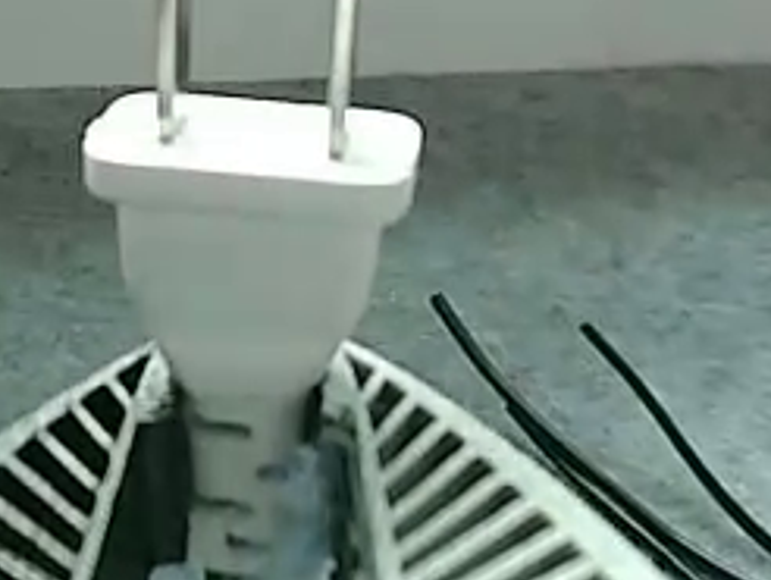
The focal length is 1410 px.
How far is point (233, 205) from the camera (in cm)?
10.6
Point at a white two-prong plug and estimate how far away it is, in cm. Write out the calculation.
Position in the image: (258, 208)
Opposite edges: (86, 179), (370, 278)
Apparent size = sqrt((370 - 86)^2 + (278 - 179)^2) = 301 px
True size ≈ 2.3 cm
Depth = focal length * true size / apparent size = 1410 * 2.3 / 301 = 10.8 cm
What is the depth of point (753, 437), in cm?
39.6
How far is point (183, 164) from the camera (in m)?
0.105
